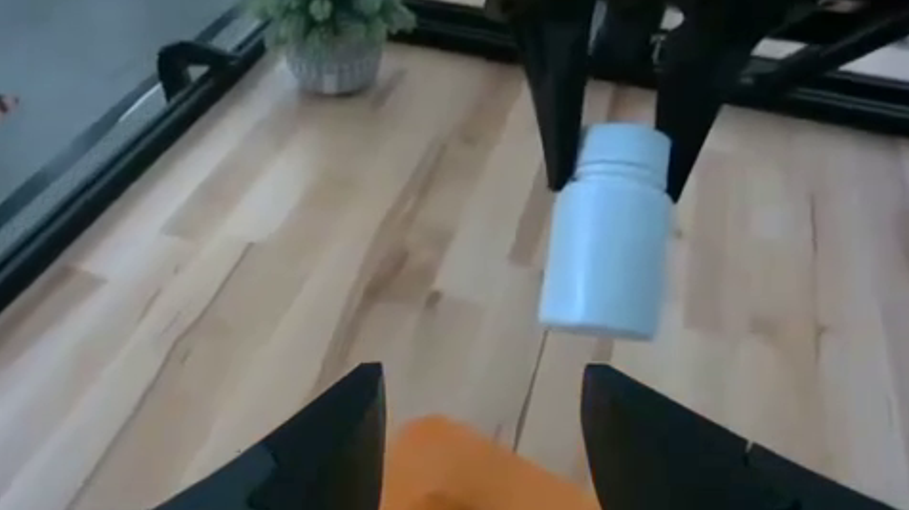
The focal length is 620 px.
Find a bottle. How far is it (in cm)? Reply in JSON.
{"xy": [604, 277], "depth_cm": 20.4}
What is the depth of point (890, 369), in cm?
41.0
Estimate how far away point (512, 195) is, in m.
0.520
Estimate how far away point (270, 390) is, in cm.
39.5
